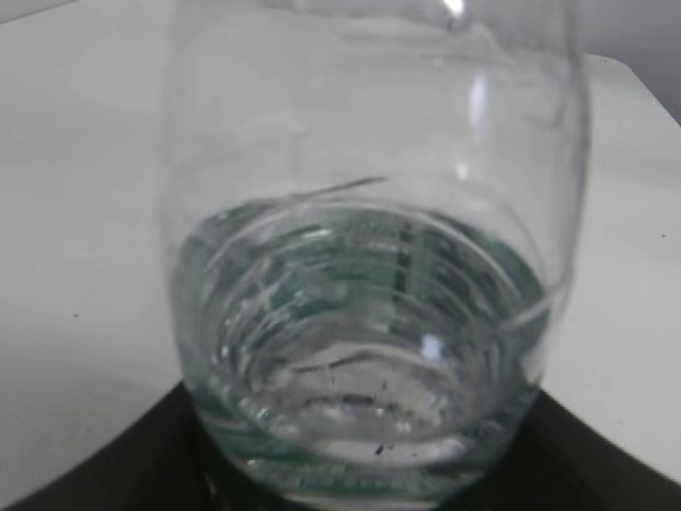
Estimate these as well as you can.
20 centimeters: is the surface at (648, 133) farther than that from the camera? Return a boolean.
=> true
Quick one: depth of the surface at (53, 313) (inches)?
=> Its depth is about 7.5 inches.
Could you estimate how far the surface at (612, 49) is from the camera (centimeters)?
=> Maybe 48.7 centimeters.
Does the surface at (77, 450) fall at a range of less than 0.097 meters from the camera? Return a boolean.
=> false
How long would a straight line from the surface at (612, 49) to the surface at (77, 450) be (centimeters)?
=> 52.3 centimeters or so.
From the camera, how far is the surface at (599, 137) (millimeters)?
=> About 356 millimeters from the camera.
